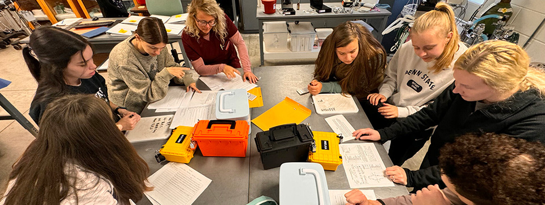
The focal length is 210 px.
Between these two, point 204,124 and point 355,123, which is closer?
point 204,124

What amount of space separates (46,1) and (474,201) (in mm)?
5700

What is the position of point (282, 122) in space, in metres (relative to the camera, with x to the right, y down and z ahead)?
(0.06, 0.11, 1.20)

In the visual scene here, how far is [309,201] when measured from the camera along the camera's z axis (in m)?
0.69

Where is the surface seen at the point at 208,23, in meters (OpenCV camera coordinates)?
(-0.46, -0.57, 1.55)

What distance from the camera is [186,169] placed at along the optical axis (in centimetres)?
95

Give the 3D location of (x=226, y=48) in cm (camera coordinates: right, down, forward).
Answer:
(-41, -47, 188)

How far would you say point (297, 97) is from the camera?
141 cm

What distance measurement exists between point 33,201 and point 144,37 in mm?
925

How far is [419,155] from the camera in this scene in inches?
72.9

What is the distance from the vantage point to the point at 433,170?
3.05 feet

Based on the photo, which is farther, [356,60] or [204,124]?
[356,60]

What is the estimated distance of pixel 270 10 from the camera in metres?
2.48

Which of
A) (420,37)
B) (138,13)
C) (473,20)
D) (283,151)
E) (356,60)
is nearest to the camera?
(283,151)

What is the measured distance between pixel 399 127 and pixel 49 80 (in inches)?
67.4

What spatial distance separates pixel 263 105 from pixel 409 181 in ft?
2.74

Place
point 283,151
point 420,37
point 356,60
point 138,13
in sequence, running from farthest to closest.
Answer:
1. point 138,13
2. point 356,60
3. point 420,37
4. point 283,151

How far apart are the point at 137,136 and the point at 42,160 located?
1.79 ft

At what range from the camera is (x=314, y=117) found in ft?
4.08

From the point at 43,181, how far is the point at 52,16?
4912 millimetres

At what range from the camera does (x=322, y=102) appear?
1.35m

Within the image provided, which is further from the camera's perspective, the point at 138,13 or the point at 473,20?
the point at 138,13

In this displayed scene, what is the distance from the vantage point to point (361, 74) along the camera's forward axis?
4.62 feet
